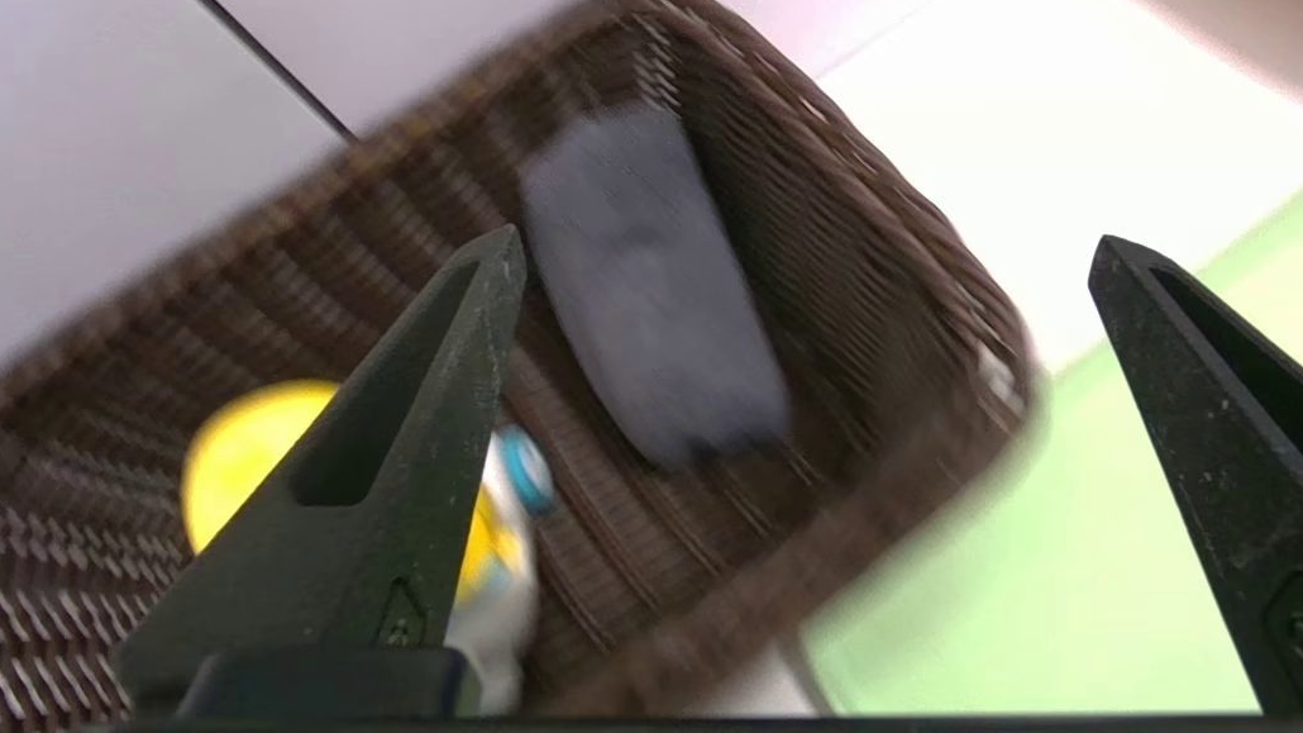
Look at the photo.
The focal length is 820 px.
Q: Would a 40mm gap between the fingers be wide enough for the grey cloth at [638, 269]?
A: no
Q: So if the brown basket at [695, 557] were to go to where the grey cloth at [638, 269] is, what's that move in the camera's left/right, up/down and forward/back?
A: left by 16mm, up by 97mm, back by 23mm
